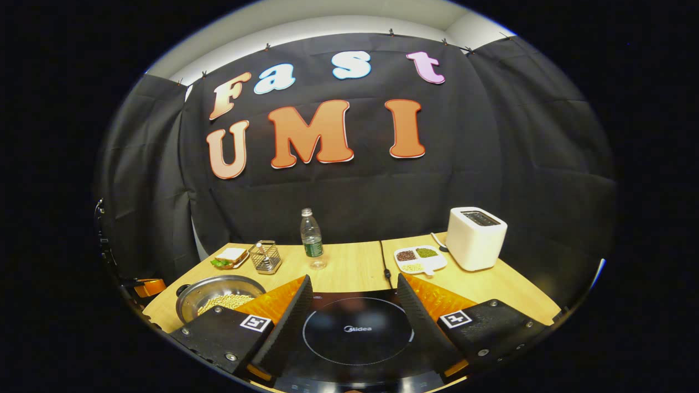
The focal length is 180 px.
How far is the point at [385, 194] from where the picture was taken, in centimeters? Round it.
81 cm
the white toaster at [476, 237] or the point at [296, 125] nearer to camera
the white toaster at [476, 237]
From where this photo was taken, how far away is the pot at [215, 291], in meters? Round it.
0.36 m
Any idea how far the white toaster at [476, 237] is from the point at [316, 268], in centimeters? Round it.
54 cm
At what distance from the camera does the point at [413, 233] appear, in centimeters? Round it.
84 cm
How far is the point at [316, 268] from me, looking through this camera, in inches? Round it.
23 in
